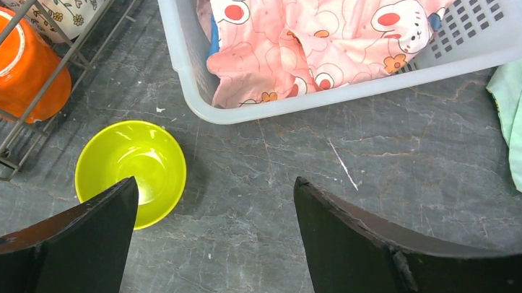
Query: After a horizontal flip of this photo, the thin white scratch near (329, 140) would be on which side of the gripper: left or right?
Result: left
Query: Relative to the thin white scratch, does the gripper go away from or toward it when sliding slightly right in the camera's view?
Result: toward
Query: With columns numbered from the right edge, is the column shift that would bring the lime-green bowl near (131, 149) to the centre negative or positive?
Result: negative
